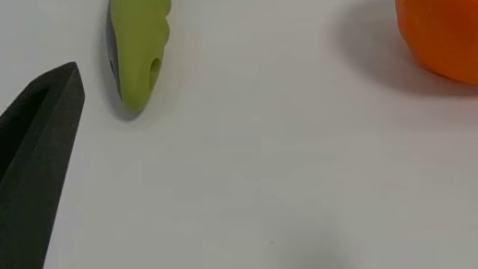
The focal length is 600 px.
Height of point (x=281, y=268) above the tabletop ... 0 mm
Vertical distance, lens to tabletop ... 181 mm
